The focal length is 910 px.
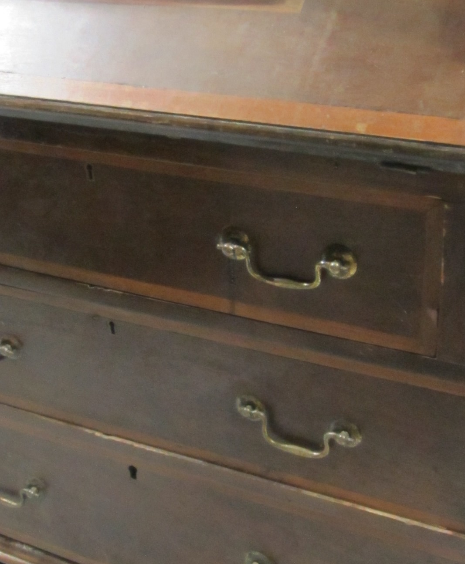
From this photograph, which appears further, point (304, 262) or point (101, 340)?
point (101, 340)

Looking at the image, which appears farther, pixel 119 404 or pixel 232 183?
pixel 119 404

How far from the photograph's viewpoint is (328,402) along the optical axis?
959 mm

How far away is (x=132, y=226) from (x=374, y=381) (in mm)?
299

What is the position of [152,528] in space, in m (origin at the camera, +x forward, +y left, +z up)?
(1.18, 0.10, -0.32)

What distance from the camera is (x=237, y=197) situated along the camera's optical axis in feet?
2.92

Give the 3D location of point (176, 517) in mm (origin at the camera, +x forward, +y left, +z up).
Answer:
(1148, 71, -295)

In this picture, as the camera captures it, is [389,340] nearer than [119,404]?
Yes

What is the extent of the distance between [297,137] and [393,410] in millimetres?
304

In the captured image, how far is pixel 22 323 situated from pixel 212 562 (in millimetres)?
384

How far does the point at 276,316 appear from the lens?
0.93 m

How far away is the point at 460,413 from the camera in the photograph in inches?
35.0

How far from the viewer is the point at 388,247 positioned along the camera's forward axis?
841mm

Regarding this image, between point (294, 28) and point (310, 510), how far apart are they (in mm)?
527

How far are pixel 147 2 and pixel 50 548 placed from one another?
77cm

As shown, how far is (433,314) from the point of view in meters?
0.85

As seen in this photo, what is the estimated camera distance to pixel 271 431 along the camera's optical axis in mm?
1001

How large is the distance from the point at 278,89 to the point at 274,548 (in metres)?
0.56

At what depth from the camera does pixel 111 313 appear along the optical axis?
1.04 meters

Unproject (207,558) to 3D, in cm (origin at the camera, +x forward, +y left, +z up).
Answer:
(116, 3, -35)

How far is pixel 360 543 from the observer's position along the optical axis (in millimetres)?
1027
